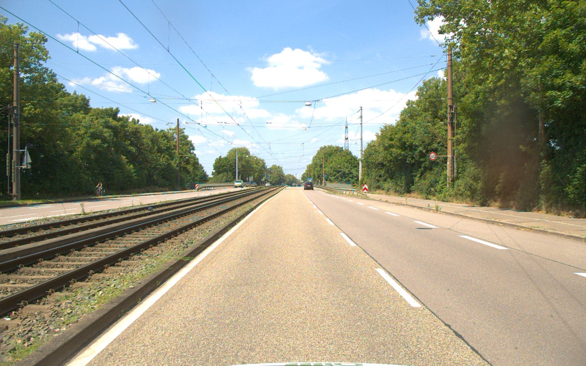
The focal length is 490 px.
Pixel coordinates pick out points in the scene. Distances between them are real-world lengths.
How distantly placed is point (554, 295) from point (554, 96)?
1459 cm

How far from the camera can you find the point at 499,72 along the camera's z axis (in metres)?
23.2

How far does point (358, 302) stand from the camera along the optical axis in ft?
21.2

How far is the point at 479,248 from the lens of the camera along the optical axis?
12059 millimetres

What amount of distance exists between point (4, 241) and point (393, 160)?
4437cm

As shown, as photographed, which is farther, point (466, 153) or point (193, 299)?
point (466, 153)

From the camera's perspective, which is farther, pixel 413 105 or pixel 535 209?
pixel 413 105

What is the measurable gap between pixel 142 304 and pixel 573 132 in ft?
71.6

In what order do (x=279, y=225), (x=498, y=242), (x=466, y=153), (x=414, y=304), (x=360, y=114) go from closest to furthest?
1. (x=414, y=304)
2. (x=498, y=242)
3. (x=279, y=225)
4. (x=466, y=153)
5. (x=360, y=114)

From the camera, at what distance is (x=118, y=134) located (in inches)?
2683

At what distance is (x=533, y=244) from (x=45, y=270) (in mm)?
11404

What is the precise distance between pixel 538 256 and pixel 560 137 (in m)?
14.4

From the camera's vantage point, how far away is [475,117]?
100ft

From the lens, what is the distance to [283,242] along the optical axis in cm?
1256

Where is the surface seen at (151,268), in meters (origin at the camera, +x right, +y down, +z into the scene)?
(-2.27, 1.30, 7.64)

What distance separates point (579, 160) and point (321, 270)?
17340 mm

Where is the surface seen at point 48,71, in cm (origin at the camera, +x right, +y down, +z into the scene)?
(-2122, -881, 4196)

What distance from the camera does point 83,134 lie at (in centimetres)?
5713

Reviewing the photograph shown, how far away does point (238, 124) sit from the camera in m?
37.5

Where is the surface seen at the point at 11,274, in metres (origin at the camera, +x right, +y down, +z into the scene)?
(-4.78, 1.51, 8.23)

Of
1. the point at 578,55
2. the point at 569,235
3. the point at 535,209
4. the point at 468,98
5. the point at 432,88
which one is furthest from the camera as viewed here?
the point at 432,88

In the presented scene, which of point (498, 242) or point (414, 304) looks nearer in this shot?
point (414, 304)

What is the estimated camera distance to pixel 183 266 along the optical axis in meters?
8.77
